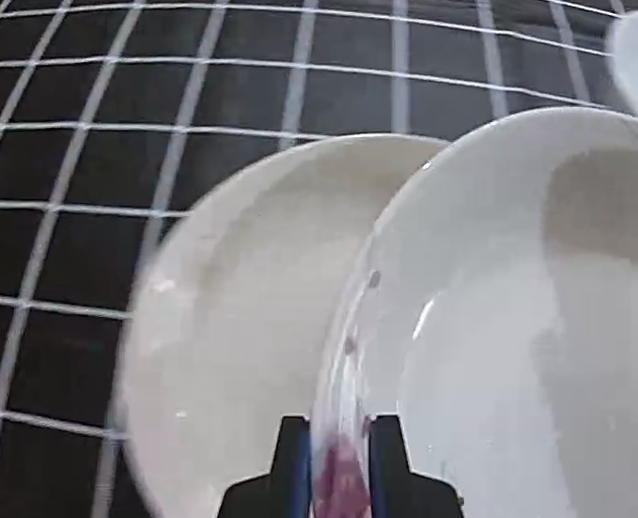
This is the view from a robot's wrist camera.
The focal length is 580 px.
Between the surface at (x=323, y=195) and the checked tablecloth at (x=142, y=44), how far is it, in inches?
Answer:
6.1 in.
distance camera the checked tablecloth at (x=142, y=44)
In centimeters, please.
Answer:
28.3 cm.
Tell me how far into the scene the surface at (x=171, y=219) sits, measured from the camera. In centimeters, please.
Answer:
23.2 cm.
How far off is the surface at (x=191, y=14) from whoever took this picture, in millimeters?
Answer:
295 mm.
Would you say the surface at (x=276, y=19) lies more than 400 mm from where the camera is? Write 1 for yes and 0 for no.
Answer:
0
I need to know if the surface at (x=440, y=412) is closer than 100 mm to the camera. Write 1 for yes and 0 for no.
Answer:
0
